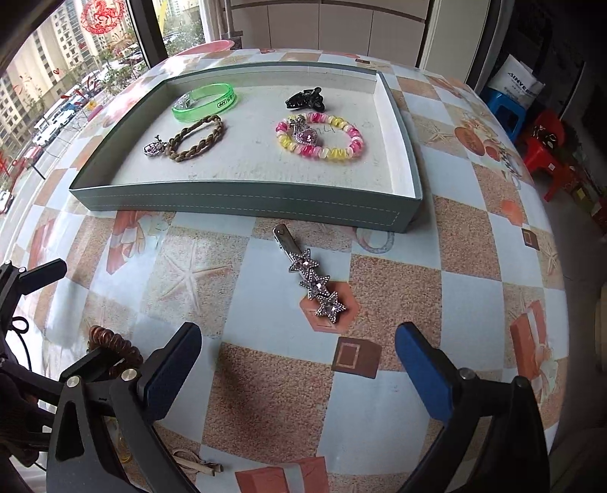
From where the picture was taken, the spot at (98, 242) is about 148 mm away.
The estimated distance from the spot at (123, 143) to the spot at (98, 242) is 128 mm.
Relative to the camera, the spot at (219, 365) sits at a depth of 114 mm.
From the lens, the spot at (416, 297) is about 127 mm away.
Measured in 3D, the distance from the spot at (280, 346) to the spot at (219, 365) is 36 mm.
